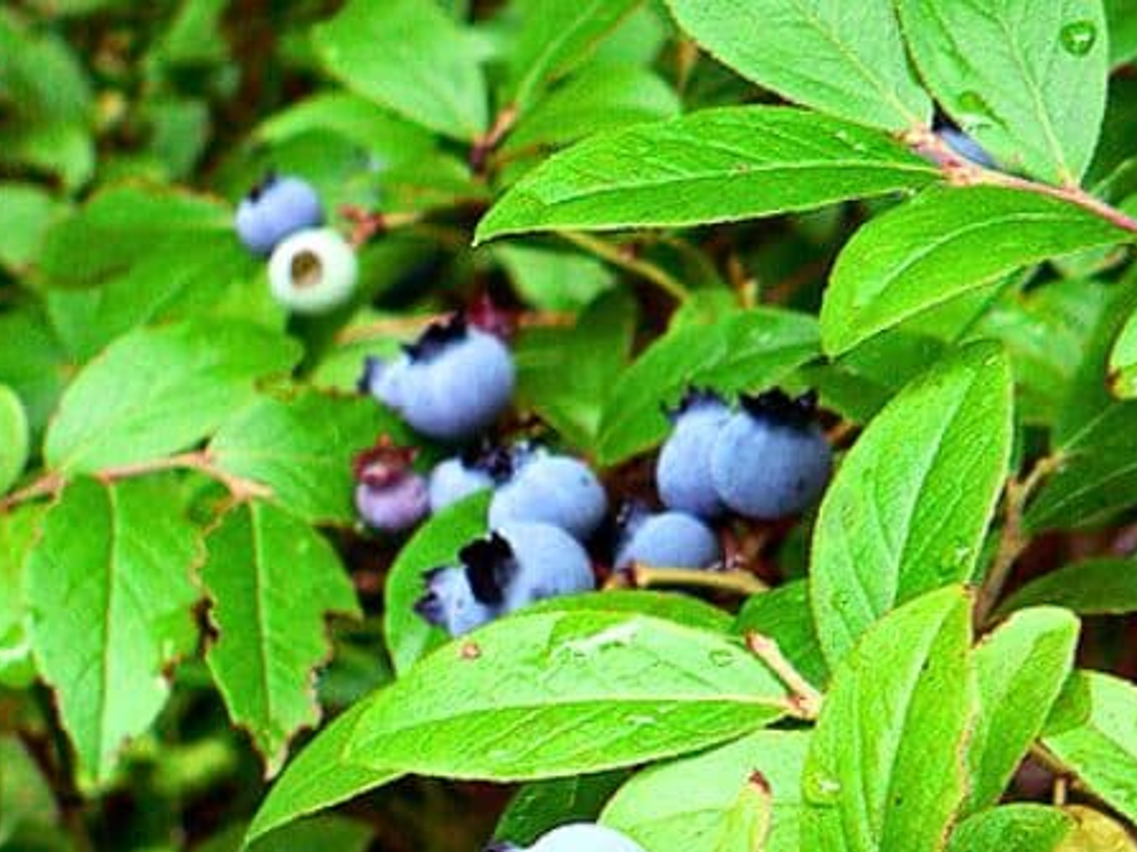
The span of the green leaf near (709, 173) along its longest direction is 25 mm.
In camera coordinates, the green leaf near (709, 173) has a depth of 183 mm.
